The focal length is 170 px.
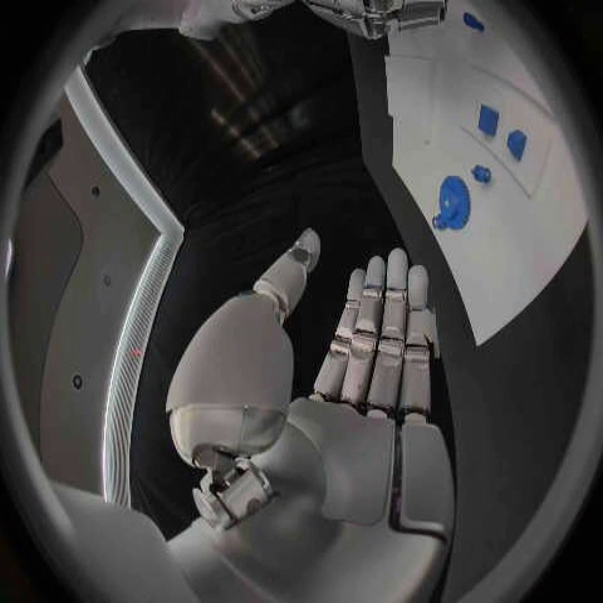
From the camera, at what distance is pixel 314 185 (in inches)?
37.82

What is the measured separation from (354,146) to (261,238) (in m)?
0.75

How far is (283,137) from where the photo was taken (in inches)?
35.26

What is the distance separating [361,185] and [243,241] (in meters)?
0.77

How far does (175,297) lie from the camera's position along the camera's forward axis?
1225 mm

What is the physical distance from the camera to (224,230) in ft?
3.93

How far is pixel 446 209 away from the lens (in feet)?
0.46

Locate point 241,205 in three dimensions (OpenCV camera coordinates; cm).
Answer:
(-49.1, -60.7, 121.4)

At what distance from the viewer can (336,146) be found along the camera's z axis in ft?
2.99

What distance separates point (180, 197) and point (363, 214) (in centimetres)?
166.8

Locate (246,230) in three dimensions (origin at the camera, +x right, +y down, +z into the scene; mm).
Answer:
(-384, -382, 1070)

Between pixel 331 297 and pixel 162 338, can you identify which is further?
pixel 162 338

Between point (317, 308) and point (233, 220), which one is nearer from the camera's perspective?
point (317, 308)

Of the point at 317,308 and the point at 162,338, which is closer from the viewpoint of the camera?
the point at 317,308

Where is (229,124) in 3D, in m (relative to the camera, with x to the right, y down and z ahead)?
(-0.476, -0.898, 0.804)

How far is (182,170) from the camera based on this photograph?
3.478ft

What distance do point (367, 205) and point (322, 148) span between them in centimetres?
48.0

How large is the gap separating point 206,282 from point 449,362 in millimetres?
1285

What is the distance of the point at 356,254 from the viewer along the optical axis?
714 mm

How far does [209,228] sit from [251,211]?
0.52 meters

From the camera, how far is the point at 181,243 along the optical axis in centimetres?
154.9
